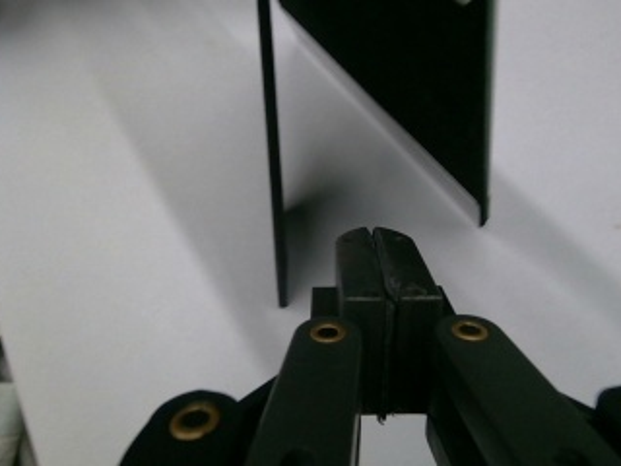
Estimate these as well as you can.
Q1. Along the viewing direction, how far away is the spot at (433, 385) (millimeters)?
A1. 75 mm.

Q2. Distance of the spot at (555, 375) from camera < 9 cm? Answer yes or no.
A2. No.

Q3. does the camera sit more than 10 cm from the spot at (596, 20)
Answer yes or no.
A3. Yes.

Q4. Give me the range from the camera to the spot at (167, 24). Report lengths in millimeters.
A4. 270 mm.

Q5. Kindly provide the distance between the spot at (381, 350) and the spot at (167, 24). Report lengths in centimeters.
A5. 26.6 cm.

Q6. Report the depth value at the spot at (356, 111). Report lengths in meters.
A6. 0.221 m.

